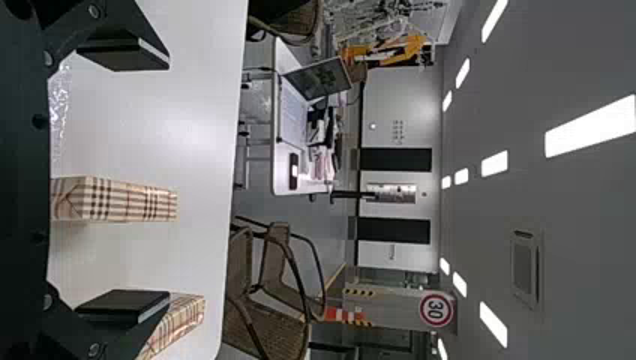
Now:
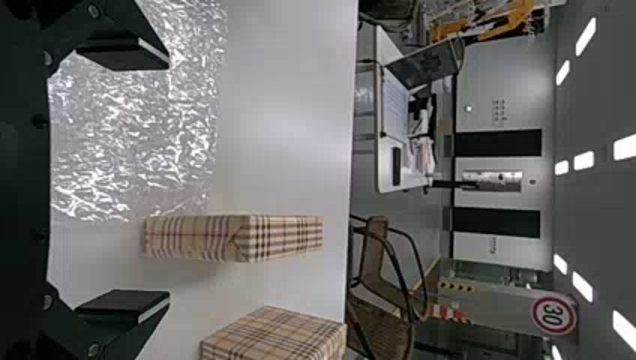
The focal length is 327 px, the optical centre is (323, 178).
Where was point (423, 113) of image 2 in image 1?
[320, 123]
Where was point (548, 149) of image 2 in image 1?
[436, 165]
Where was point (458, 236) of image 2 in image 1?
[362, 244]
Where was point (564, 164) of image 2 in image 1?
[448, 179]
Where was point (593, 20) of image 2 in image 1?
[467, 60]
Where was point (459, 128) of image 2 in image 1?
[364, 143]
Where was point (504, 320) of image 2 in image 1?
[400, 320]
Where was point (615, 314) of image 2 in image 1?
[482, 304]
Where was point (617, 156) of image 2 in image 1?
[483, 173]
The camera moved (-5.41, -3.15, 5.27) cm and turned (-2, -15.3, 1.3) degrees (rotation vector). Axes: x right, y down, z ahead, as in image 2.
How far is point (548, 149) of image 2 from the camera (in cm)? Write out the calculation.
Same point in image 1: (436, 165)
Lens distortion: small
Without the rotation = (436, 165) rotated by (2, 15.3, -1.3) degrees = (546, 147)
Parallax in x = 546 - 548 = -2 px, too small to triangulate
Estimated depth ≈ 838.3 cm
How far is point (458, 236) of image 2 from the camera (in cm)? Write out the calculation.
Same point in image 1: (362, 244)
Lens distortion: small
Without the rotation = (362, 244) rotated by (2, 15.3, -1.3) degrees = (457, 234)
Parallax in y = 234 - 236 = -2 px, too small to triangulate
Estimated depth ≈ 925.3 cm
